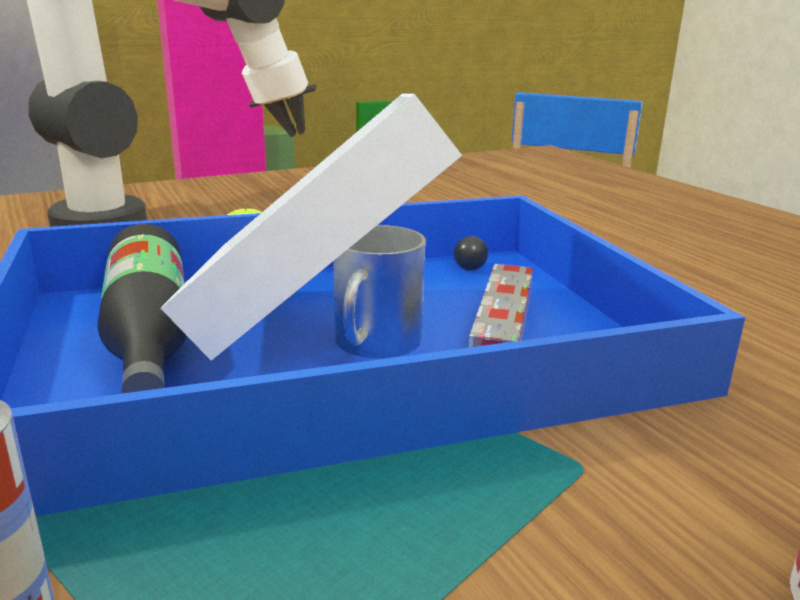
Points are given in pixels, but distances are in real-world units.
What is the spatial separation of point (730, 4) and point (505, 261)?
329.6cm

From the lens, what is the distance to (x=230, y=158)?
2.279m

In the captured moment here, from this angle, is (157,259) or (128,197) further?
(128,197)

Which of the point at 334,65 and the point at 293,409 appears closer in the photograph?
the point at 293,409

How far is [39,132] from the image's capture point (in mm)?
955

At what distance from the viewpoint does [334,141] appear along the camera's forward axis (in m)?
3.331

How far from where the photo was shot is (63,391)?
59.3 cm

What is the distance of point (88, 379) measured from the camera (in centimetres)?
61.2

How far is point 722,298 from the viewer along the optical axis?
82.1 centimetres

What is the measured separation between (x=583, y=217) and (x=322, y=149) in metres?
2.373

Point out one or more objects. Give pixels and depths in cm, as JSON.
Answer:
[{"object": "box", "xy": [503, 306], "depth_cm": 68.3}, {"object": "mug", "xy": [380, 293], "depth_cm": 63.3}]

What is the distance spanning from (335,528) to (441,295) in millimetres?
390

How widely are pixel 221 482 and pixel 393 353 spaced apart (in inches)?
8.66

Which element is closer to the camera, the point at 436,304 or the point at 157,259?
the point at 157,259

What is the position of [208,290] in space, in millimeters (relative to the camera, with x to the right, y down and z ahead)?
(-147, -7, 545)

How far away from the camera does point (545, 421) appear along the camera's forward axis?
561 mm

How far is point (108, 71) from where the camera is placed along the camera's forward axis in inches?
113.05

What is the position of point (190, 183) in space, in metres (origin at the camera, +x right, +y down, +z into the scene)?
(-0.373, -0.207, 1.263)
